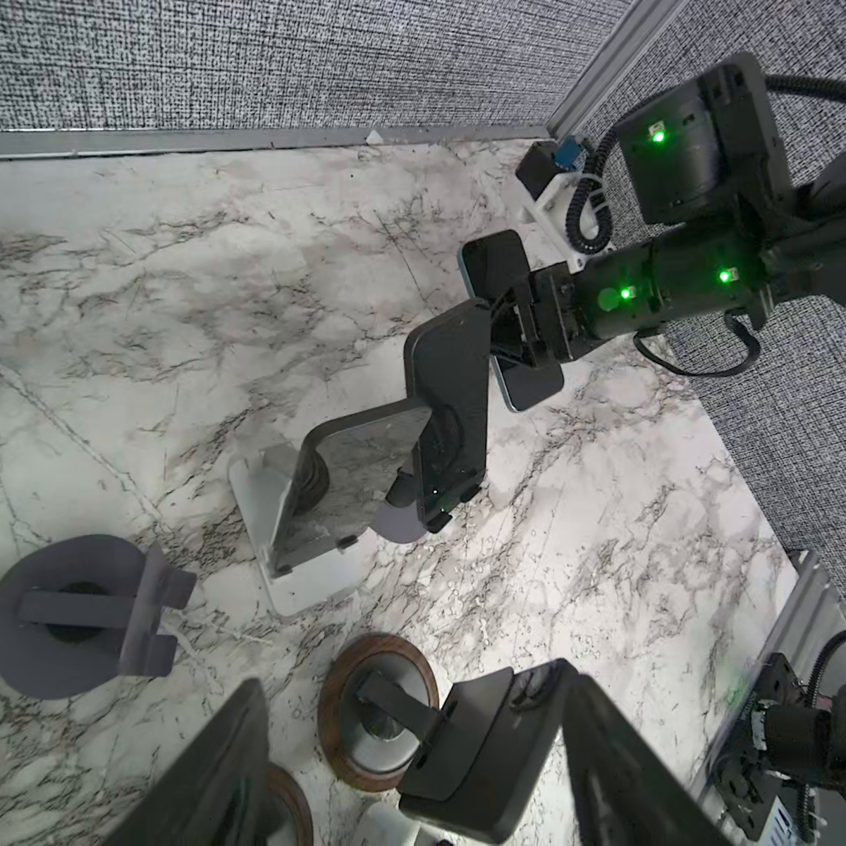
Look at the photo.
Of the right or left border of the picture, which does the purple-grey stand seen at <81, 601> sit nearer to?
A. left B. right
A.

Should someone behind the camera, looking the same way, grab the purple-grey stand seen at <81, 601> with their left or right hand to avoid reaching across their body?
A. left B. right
A.

